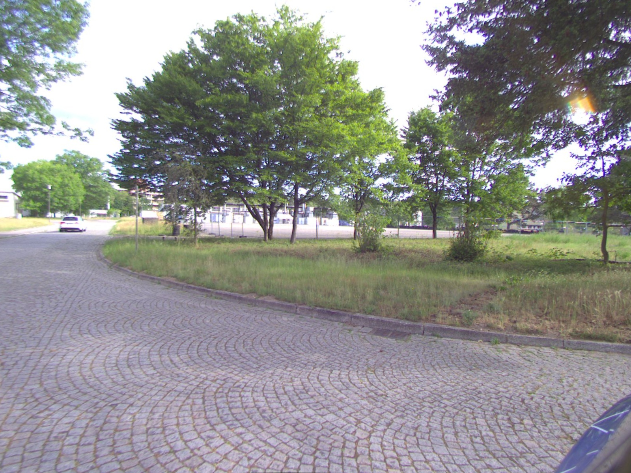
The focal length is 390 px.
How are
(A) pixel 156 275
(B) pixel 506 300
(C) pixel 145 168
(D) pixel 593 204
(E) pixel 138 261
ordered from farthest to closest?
(C) pixel 145 168 > (D) pixel 593 204 > (E) pixel 138 261 > (A) pixel 156 275 > (B) pixel 506 300

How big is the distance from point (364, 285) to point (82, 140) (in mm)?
22747

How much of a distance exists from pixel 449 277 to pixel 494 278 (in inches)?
40.9

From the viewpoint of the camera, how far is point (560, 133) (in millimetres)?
12745

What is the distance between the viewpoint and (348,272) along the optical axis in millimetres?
8901

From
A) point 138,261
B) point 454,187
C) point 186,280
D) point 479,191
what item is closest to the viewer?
point 186,280

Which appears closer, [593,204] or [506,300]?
[506,300]

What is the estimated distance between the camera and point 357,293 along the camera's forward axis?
294 inches

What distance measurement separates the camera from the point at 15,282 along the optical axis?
8.02 meters

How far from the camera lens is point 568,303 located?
6.73 meters

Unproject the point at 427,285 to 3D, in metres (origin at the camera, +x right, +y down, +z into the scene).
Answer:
(2.35, 0.99, 8.47)

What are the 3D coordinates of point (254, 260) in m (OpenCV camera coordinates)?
(-1.77, 0.66, 11.18)

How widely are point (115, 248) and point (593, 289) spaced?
1418 cm

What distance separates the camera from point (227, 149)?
1752 centimetres

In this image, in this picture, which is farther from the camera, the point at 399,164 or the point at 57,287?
the point at 399,164

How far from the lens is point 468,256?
13.1 metres

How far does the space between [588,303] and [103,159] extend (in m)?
20.4

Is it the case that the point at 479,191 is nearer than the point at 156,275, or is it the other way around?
the point at 156,275

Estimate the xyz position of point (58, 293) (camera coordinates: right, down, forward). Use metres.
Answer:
(-4.86, 1.03, 7.09)

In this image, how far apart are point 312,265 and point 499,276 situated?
15.3 ft

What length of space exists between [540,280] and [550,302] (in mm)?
2159

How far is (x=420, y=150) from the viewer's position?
27.8 m

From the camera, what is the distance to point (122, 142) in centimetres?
2086
